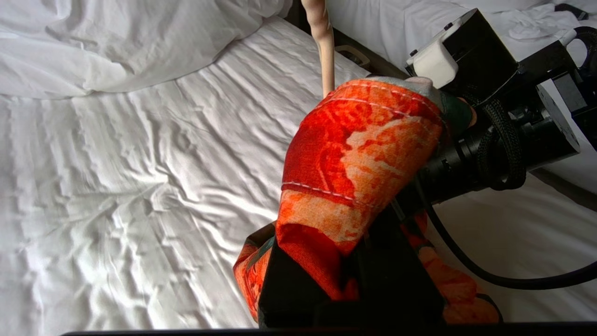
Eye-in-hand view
The camera is separated from the point at 149,57 by 744 millimeters.
The camera is separated from the point at 264,119 by 686 millimeters.
The camera is separated from the point at 467,219 by 493 millimeters.
